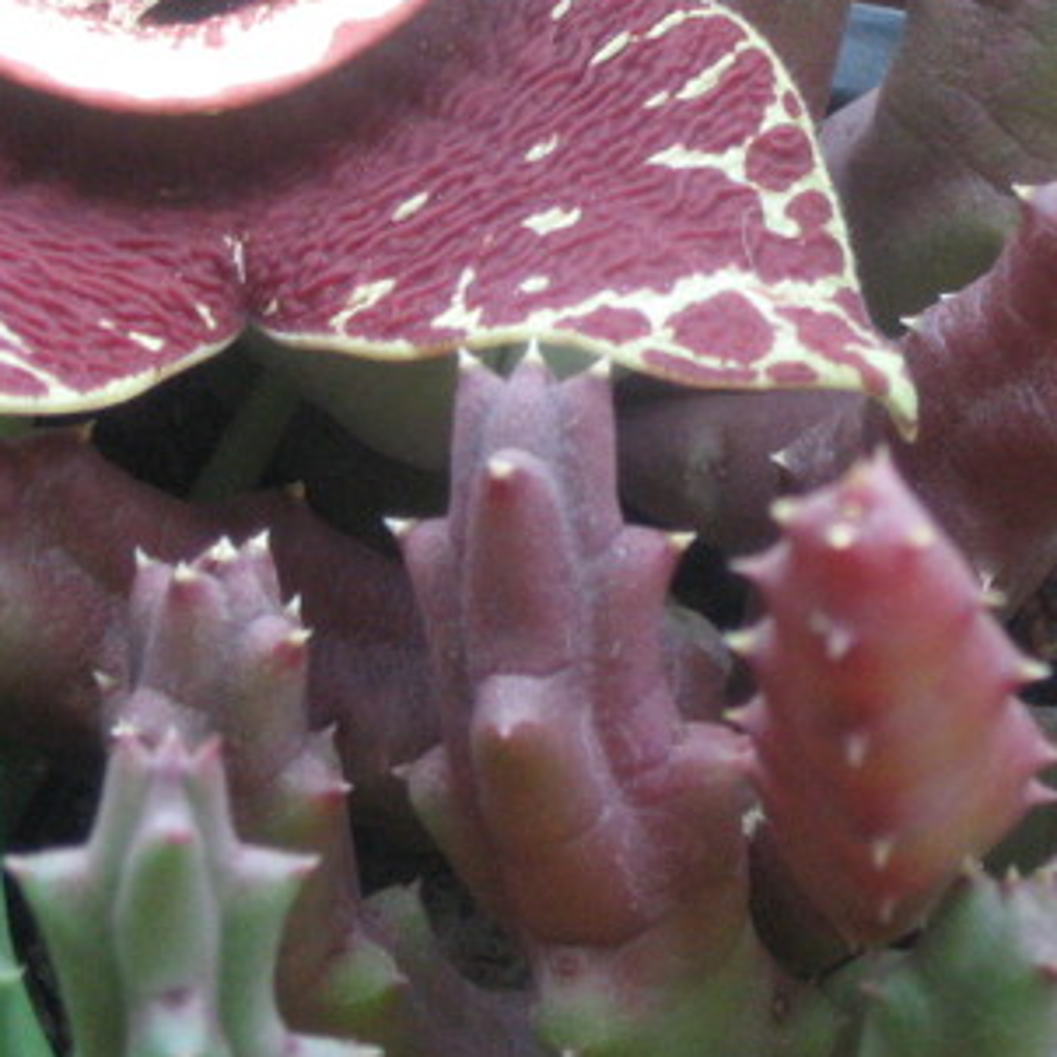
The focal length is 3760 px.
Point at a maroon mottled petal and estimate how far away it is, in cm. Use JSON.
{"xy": [579, 204], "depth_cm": 16.1}
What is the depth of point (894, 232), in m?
0.183
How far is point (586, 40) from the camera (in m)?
0.172
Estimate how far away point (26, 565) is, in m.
0.163
